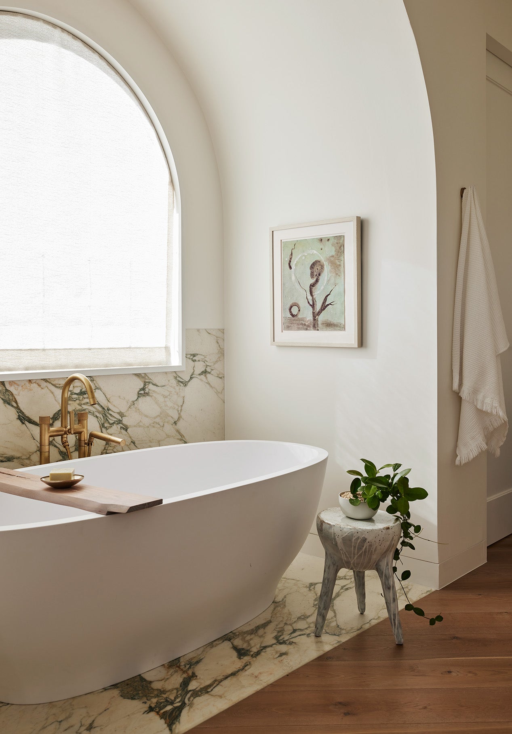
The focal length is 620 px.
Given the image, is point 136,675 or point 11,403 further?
point 11,403

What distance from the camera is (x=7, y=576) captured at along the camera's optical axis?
1626 millimetres

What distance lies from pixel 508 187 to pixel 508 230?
24 cm

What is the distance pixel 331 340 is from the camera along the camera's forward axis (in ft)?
10.2

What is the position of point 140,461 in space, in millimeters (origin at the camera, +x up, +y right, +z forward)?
(-425, -522, 2811)

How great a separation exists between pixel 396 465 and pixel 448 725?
2.83ft

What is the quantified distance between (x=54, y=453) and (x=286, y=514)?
1.14m

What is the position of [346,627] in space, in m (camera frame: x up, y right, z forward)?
(-1.00, 0.35, 2.40)

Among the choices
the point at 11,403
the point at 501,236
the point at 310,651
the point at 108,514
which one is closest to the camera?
the point at 108,514

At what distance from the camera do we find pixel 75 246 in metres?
2.94

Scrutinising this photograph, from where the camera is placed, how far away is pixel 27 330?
9.05ft

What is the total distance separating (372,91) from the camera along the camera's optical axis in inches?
111

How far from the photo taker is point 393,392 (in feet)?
9.49

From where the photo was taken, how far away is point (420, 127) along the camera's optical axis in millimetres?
2695

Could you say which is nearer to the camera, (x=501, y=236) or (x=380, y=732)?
(x=380, y=732)

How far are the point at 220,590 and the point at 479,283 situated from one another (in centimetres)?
173

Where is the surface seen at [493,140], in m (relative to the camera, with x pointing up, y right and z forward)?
(1.21, 1.27, 3.33)

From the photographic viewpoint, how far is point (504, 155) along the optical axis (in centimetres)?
343

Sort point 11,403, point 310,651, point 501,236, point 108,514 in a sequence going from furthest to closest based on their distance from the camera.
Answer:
point 501,236 → point 11,403 → point 310,651 → point 108,514

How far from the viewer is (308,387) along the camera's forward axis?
3.26 meters

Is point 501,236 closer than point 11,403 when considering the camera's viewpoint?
No

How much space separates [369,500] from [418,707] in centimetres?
65

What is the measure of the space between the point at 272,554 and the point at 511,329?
79.9 inches
